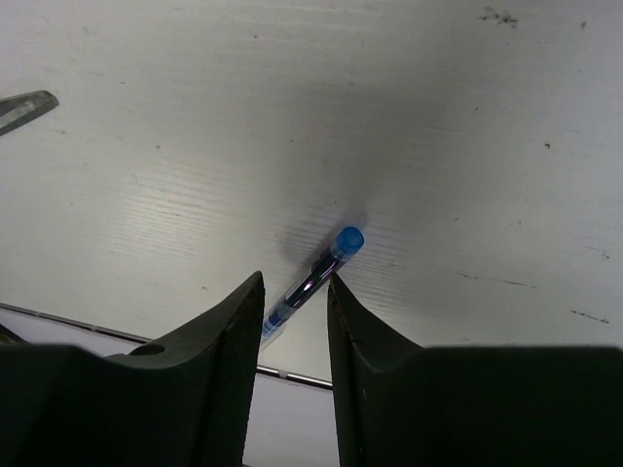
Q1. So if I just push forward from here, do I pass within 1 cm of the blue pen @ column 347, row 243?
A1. No.

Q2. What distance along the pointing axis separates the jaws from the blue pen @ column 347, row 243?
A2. About 0.5 cm, forward only.

